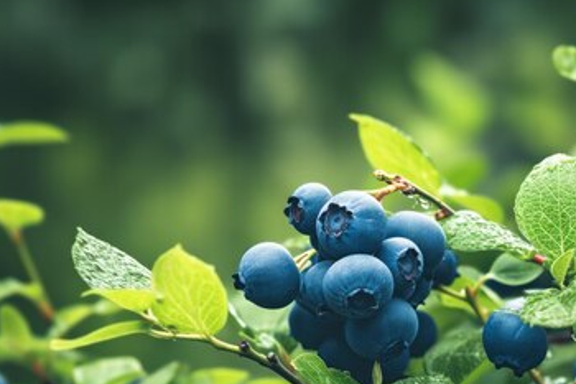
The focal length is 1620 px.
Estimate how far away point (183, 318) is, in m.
0.304
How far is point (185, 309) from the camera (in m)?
0.302
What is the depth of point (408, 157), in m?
0.329
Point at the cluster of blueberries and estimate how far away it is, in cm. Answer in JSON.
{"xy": [354, 280], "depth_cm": 28.3}
